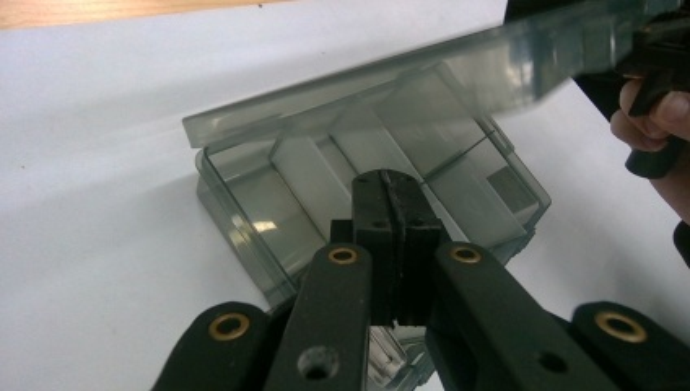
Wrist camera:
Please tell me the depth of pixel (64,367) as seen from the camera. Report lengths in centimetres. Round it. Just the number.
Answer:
13
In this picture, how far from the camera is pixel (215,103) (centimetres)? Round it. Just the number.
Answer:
21
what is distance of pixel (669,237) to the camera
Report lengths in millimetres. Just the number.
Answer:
399
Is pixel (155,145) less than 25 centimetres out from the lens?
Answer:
Yes
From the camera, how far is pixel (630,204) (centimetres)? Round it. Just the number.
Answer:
39
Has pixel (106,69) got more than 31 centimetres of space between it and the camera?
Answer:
No
